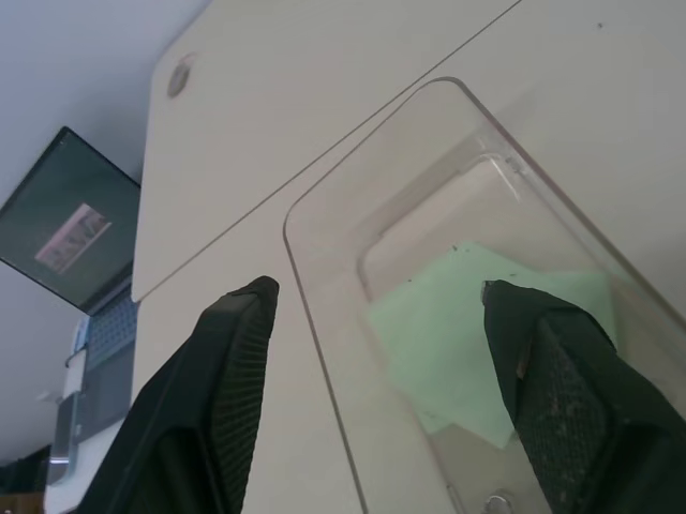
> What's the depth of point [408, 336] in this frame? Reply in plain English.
The z-distance from the camera to point [408, 336] is 193 mm.
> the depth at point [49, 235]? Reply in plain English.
The distance from the camera to point [49, 235] is 767 mm.
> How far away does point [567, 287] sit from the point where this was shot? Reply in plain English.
Point [567, 287] is at a depth of 155 mm.
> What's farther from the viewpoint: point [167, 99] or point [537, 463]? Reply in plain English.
Depth comparison of point [167, 99] and point [537, 463]: the farther is point [167, 99].
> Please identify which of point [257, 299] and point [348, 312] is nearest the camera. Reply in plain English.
Of point [257, 299] and point [348, 312], the shallower in depth is point [257, 299].
